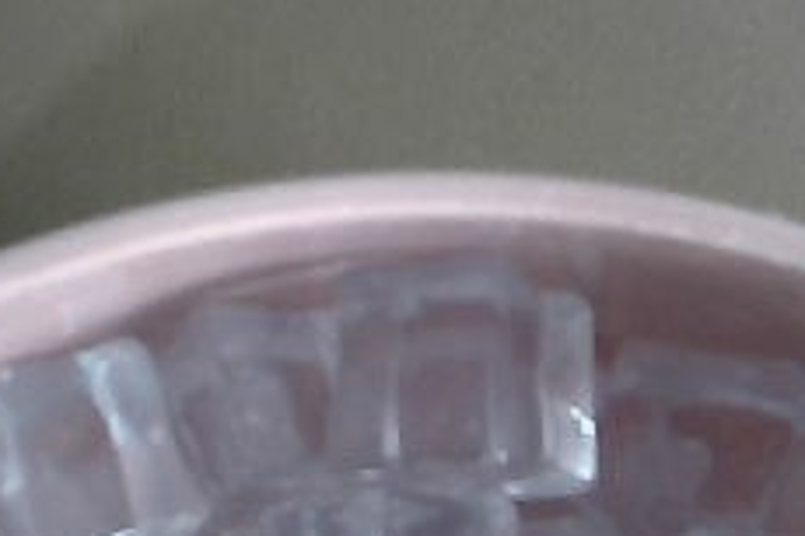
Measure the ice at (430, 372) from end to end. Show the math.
Real span ≈ 2.8 cm
Edge pixels: (338, 365), (593, 386)
Span in the image = sqrt((593 - 338)^2 + (386 - 365)^2) = 256 px
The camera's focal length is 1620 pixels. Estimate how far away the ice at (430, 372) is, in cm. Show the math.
Depth = focal length * real span / span in the image = 1620 * 2.8 / 256 = 17.7 cm
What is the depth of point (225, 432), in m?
0.17
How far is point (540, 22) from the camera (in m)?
0.23
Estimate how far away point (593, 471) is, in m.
0.17
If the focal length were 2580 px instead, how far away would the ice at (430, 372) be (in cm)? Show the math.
Depth = focal length * real span / span in the image = 2580 * 2.8 / 256 = 28.2 cm
